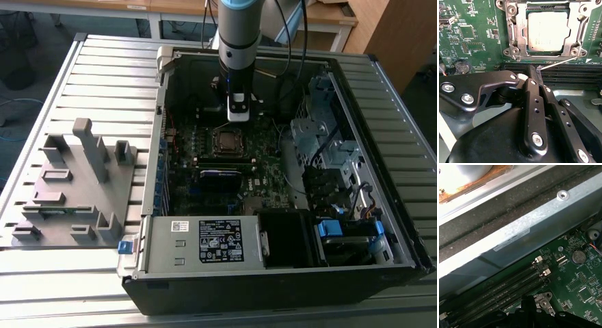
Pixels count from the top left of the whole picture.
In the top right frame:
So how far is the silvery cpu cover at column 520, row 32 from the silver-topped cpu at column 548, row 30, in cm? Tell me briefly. Estimated: 3.0 cm.
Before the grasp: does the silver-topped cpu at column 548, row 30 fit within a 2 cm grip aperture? no
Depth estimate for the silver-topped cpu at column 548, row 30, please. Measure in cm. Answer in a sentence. I'd say 14.2 cm.
